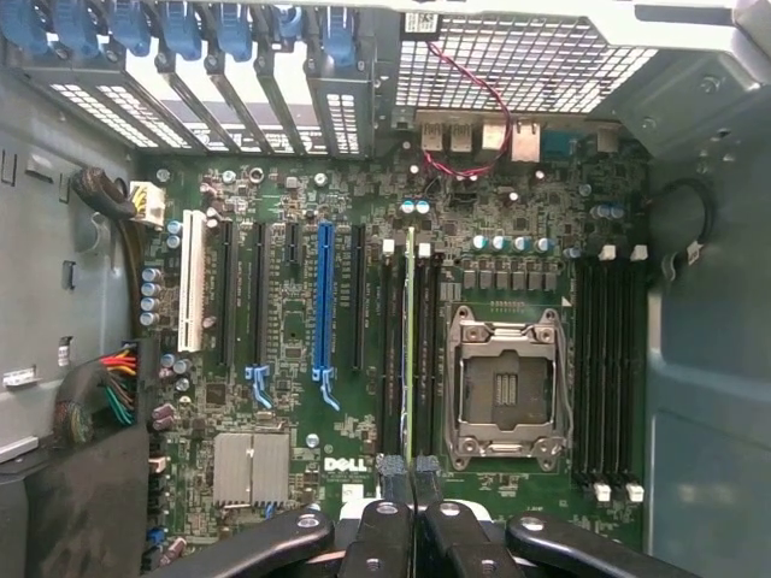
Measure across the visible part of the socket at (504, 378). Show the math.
Real size ≈ 8.3 cm
Edges: (503, 456), (505, 322)
Size in the image = √((505 - 503)² + (456 - 322)²) = 134 px
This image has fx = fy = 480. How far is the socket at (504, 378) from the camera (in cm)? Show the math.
Distance from the camera = focal length × real size / size in the image = 480 × 8.3 / 134 = 29.7 cm
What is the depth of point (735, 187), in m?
0.233
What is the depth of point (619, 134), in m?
0.295
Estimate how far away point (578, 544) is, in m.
0.084
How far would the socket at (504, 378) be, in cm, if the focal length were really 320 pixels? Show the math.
Distance from the camera = focal length × real size / size in the image = 320 × 8.3 / 134 = 19.8 cm
